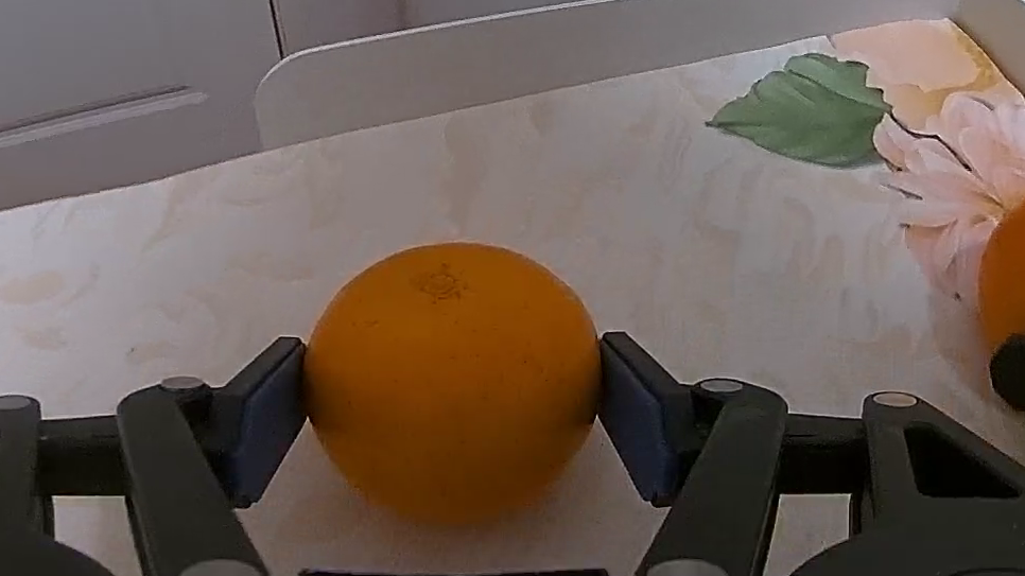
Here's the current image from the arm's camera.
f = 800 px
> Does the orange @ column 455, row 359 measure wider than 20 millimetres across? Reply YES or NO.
YES
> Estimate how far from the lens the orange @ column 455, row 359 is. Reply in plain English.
The camera depth at the orange @ column 455, row 359 is 124 millimetres.
